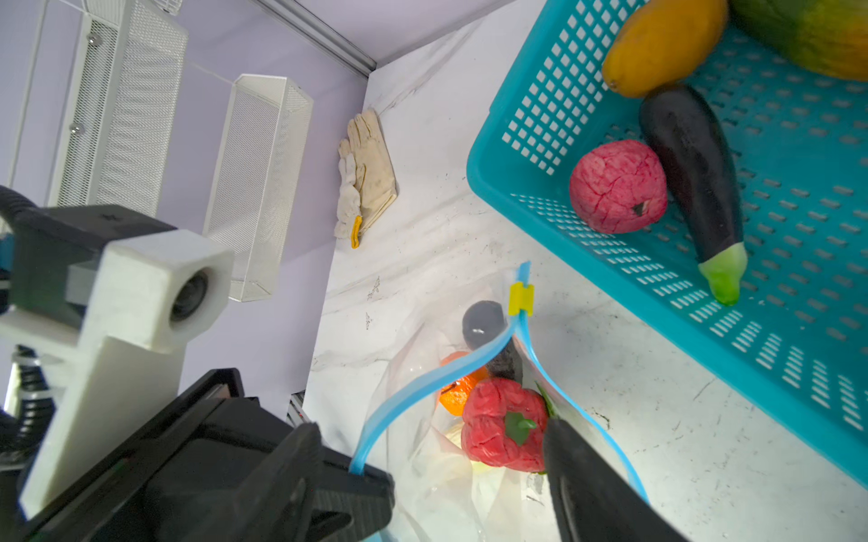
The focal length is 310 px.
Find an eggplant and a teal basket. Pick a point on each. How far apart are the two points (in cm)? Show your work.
Eggplant: pixel (682, 130), depth ~ 22.2 cm
Teal basket: pixel (785, 345), depth ~ 18.5 cm
Offset in the image plane ~ 14.1 cm
Depth offset = 22.2 - 18.5 = 3.7 cm
Total distance = sqrt(offset in the image plane**2 + depth offset**2) = sqrt(14.1**2 + 3.7**2) = 14.6 cm
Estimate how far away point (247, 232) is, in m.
0.564
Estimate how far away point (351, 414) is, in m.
0.534
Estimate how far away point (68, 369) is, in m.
0.088
